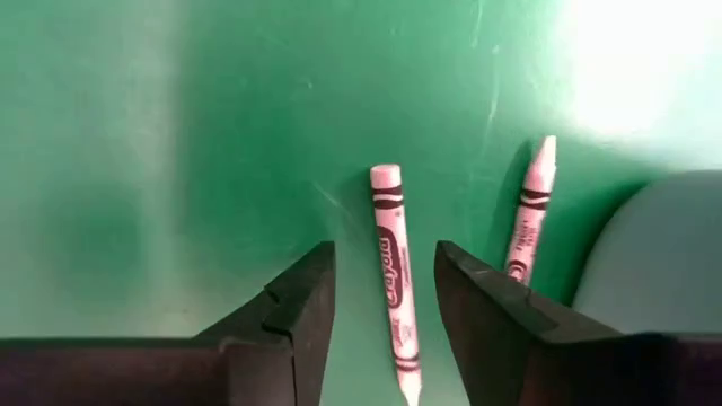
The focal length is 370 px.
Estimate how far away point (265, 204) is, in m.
0.109
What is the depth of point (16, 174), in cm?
8.8
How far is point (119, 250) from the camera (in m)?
0.099
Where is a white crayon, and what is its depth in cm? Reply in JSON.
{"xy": [535, 196], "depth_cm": 13.2}
